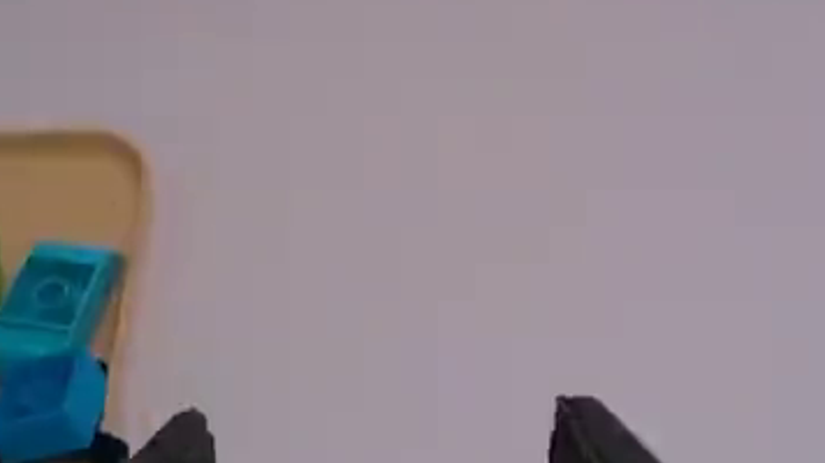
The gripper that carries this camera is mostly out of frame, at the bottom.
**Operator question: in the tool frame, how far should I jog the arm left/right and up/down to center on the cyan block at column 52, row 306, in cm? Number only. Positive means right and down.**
[-12.7, 14.1]

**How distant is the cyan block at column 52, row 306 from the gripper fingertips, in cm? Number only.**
28.2

